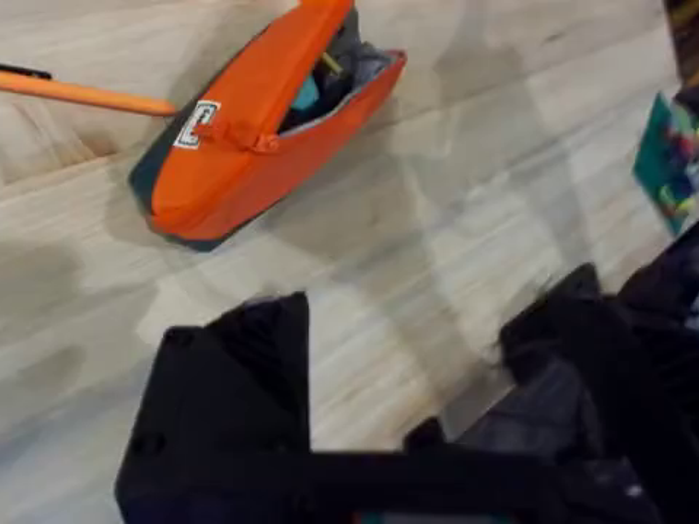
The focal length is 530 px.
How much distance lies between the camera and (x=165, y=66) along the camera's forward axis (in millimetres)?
374

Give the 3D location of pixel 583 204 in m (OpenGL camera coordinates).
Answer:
(0.302, 0.074, -0.713)

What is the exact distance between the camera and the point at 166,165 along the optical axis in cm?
33.2

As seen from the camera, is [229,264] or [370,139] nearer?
[229,264]

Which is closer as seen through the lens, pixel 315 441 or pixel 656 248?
pixel 315 441

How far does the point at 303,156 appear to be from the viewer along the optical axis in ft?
1.19

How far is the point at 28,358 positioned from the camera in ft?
1.01

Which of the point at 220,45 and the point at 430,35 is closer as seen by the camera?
the point at 220,45

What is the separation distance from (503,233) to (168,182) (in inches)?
15.77

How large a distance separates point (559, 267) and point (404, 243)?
262 mm

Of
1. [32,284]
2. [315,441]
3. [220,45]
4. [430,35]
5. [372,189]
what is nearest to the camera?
[32,284]

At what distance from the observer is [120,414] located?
1.120 feet

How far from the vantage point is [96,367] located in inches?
13.14

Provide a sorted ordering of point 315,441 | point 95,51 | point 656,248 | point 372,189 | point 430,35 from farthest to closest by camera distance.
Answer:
point 656,248
point 430,35
point 372,189
point 315,441
point 95,51

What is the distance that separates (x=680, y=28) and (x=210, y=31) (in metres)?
0.95

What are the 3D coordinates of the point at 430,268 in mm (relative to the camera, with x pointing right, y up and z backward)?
(79, -7, -532)

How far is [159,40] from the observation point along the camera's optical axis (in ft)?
1.22

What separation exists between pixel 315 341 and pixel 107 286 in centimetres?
17.4

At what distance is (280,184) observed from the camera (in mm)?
371

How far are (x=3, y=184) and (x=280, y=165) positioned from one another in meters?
0.17

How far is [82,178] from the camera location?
335mm

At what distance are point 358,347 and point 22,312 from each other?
26.7 cm

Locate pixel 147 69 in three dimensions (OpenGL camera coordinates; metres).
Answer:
(-0.142, 0.136, -0.366)
